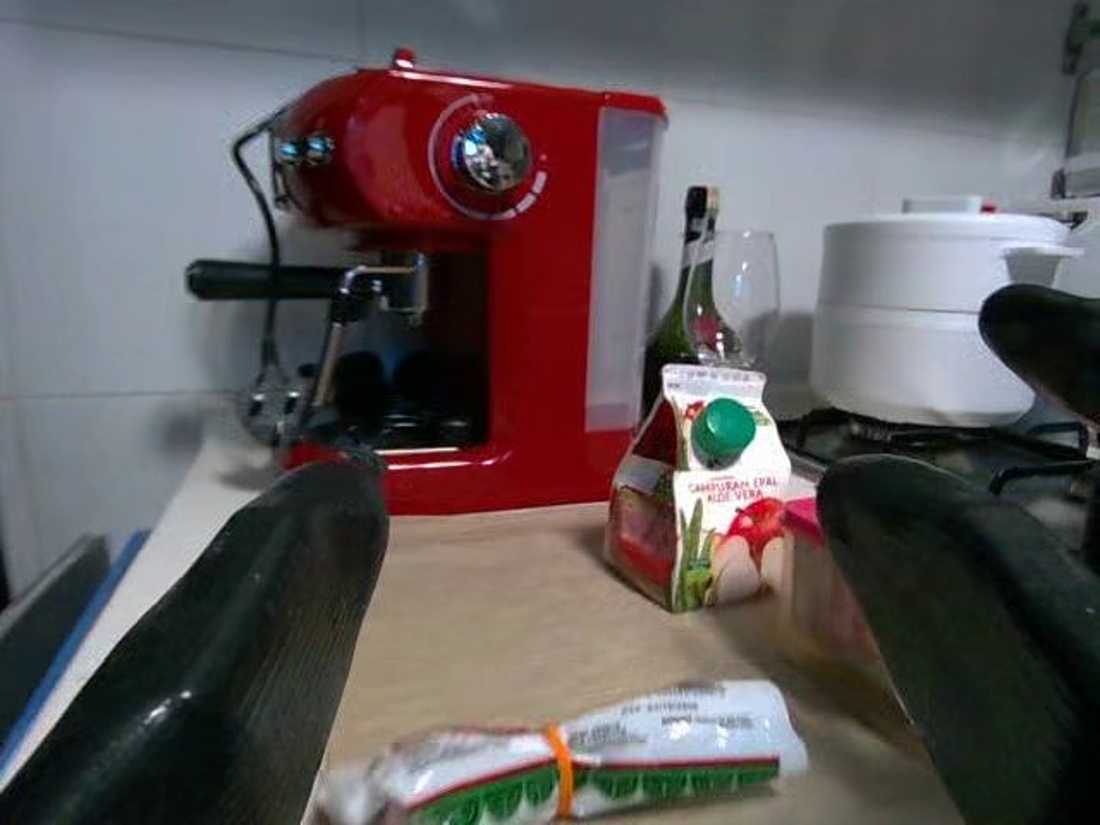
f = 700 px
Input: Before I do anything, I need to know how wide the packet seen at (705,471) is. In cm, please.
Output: 9.0 cm
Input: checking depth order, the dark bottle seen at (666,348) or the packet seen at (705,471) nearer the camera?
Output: The packet
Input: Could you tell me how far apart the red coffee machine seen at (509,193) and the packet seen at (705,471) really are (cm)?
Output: 21.3 cm
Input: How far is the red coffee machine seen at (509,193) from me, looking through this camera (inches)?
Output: 17.0 in
